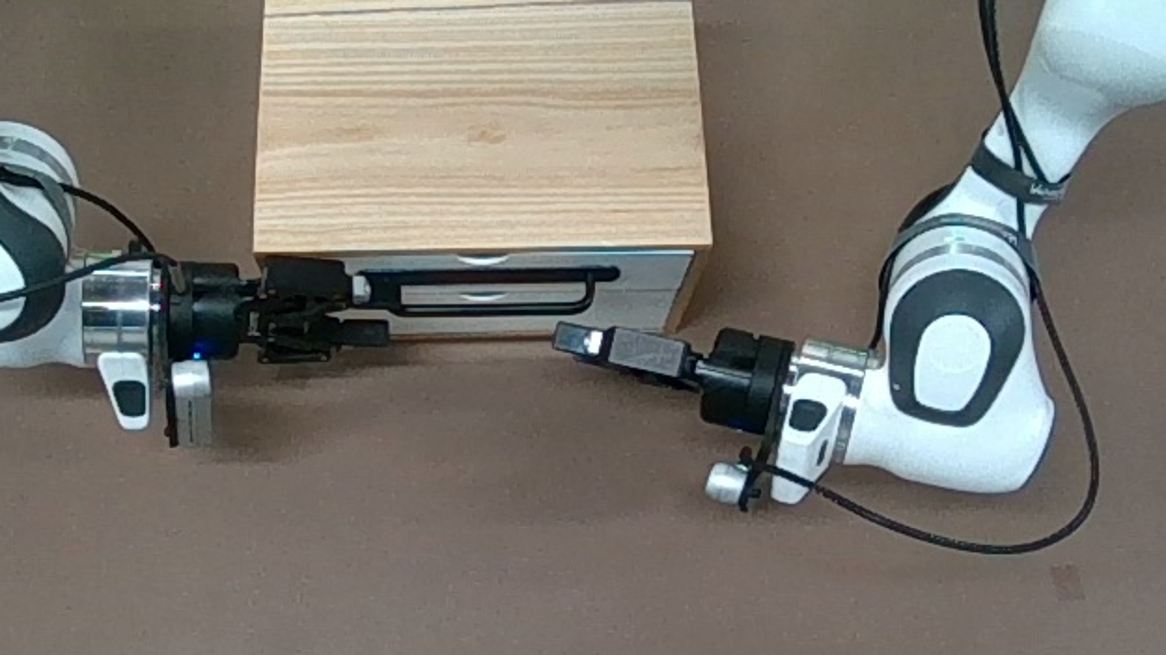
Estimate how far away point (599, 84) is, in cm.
96.2
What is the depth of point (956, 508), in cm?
106.9
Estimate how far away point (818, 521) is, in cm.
106.5
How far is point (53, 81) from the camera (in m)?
1.210
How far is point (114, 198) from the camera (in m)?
1.171
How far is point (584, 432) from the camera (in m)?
1.095
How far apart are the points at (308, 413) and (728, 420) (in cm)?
39.0
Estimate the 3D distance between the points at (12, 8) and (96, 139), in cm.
18.1
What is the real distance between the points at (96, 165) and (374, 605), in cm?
50.8
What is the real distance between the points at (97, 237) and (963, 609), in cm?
84.9
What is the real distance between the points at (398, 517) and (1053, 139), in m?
0.596
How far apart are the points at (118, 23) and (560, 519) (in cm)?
66.9
